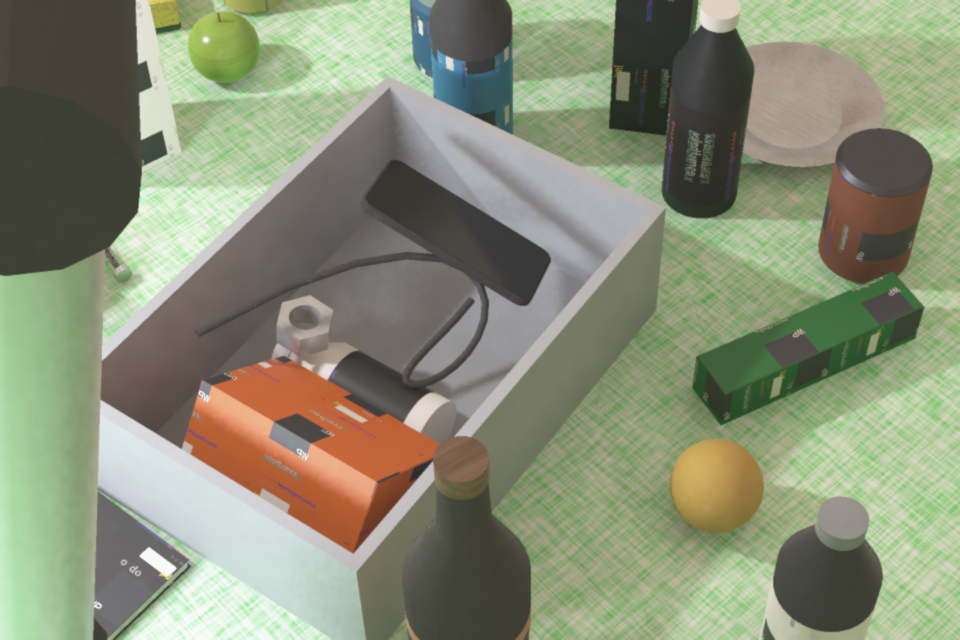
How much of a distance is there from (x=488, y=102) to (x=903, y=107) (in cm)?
38.0

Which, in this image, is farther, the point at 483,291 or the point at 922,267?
the point at 922,267

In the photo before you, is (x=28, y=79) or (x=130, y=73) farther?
(x=130, y=73)

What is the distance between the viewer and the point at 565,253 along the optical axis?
1361 mm

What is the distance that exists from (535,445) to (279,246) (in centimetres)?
25.6

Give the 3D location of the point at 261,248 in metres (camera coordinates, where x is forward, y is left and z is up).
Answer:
(1.295, 0.167, 0.055)

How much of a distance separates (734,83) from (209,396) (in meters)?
0.47

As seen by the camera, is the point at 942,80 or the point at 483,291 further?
the point at 942,80

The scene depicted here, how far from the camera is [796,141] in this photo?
4.818 ft

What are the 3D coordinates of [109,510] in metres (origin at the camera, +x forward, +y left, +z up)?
(1.231, 0.270, -0.139)

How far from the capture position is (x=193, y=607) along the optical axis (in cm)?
119.1

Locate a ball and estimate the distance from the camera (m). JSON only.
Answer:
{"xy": [716, 485], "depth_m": 1.175}

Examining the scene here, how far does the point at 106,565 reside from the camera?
3.943 ft

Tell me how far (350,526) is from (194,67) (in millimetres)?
557

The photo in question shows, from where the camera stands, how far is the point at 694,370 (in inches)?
50.69

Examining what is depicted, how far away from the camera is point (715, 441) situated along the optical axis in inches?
47.23

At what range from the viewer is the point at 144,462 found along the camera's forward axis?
1161 mm

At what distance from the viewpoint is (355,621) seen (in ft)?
3.69
